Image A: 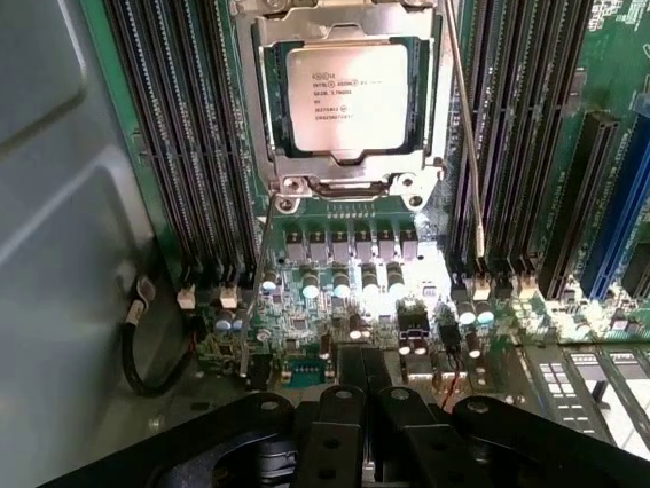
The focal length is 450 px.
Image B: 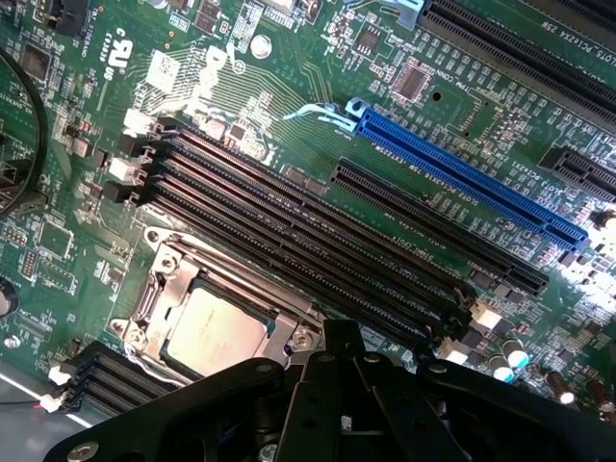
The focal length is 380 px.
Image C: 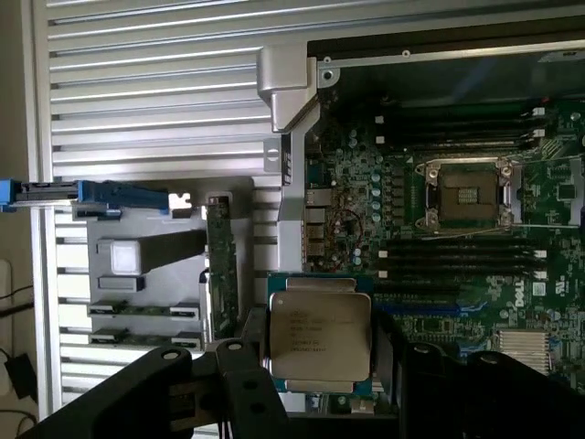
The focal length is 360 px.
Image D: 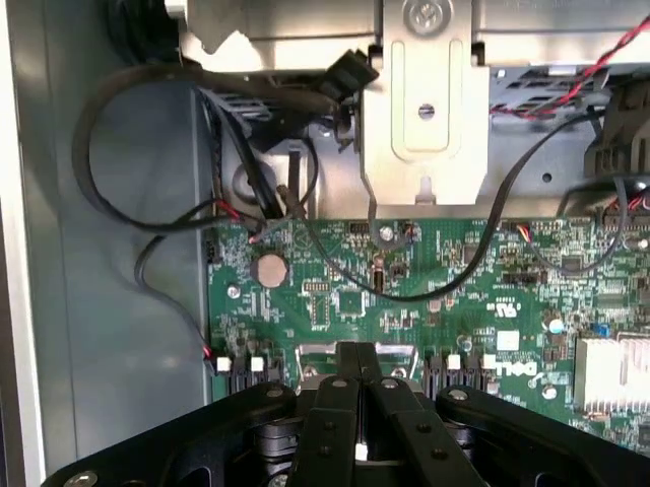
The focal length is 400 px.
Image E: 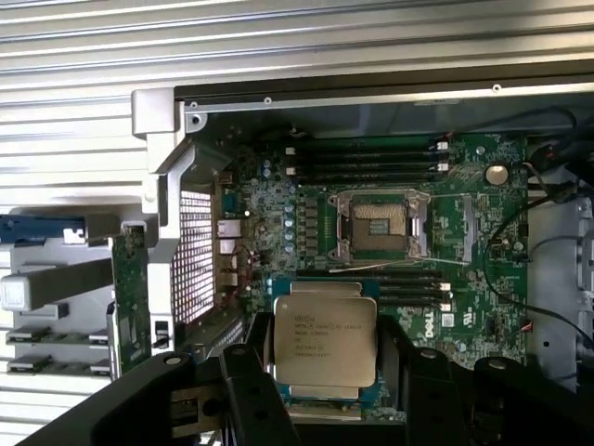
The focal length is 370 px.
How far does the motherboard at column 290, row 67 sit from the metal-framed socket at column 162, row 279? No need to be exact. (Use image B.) Roughly 4in.
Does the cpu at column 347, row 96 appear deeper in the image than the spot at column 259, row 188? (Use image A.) No.
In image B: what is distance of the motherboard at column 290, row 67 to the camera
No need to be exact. Roughly 6in.
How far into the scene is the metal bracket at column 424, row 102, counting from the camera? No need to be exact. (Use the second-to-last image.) Roughly 6in.
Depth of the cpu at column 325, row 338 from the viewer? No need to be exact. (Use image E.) Roughly 5in.
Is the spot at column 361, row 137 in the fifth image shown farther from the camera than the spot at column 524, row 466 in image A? Yes.
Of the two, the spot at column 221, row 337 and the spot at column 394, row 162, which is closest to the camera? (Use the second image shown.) The spot at column 394, row 162.
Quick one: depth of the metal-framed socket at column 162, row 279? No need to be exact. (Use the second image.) Roughly 7in.
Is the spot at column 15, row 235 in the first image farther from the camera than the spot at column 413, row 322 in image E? No.
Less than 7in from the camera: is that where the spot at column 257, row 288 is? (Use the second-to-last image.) No.
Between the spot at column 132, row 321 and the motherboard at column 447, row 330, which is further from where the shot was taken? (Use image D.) The motherboard at column 447, row 330.
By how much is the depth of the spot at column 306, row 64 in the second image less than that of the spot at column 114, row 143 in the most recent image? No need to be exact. 12in.
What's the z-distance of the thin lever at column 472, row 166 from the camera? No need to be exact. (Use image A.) Roughly 7in.
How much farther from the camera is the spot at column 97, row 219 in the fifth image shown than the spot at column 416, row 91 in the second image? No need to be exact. 11in.
